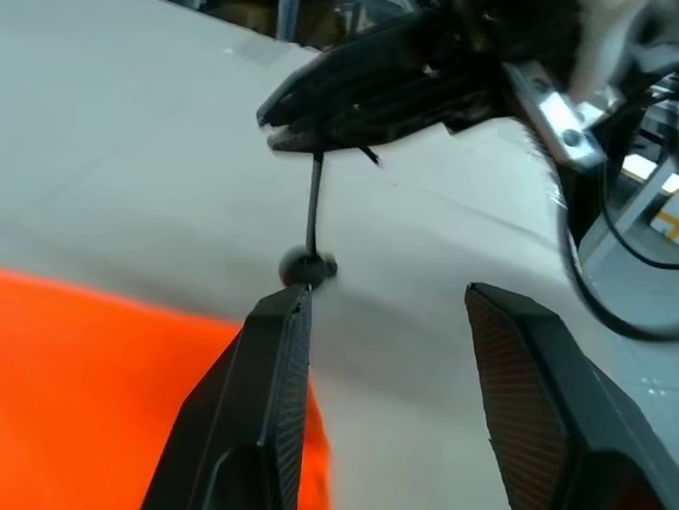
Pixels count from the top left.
camera to pixel (x=16, y=246) distance pls
Report lengths in millimetres. A rough figure will do. Just the number.

261

camera to pixel (x=454, y=195) distance pls
Report lengths in millimetres. A rough figure will do. Just the number.

433

camera to pixel (x=528, y=183) distance pls
Report lengths in millimetres. A rough figure will do. Just the number.

492

camera to pixel (x=264, y=283) distance pls
Report lengths in millimetres. A rough figure will do. Just the number.

286

camera to pixel (x=59, y=204) distance pls
Report lengths in millimetres. A rough figure will do. Just the number.

297

